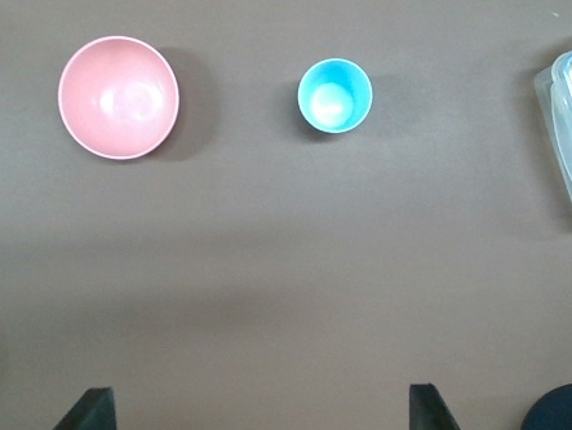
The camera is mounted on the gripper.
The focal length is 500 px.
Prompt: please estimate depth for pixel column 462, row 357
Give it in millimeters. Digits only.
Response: 620

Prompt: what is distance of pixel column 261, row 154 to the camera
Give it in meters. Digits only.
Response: 0.609

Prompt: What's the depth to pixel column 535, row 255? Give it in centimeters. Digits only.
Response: 60.5

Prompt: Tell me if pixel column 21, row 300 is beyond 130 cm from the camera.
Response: No.

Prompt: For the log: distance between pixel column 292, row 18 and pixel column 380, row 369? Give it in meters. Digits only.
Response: 0.444

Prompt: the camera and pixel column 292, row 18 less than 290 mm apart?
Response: No.

